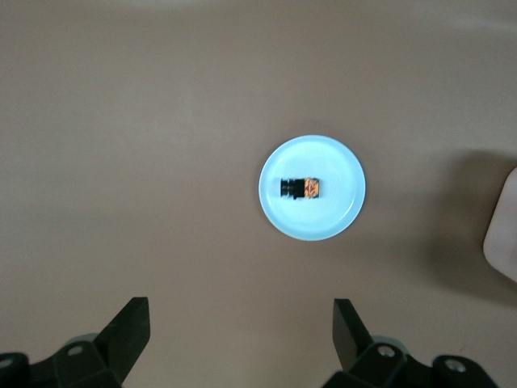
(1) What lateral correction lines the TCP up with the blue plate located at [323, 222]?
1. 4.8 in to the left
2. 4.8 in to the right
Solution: 2.
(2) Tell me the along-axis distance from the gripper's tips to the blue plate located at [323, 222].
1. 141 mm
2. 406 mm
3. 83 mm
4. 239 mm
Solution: 2.
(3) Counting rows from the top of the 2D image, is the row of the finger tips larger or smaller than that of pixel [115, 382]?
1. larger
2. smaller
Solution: 2.
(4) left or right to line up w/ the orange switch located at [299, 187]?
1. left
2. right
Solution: 2.
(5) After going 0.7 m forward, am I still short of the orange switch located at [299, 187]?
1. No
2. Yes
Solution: 1.
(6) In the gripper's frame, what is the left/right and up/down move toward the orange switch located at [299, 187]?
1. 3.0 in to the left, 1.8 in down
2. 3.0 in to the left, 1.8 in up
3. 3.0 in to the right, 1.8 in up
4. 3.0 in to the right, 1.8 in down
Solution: 3.
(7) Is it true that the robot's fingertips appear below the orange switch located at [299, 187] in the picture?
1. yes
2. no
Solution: 1.
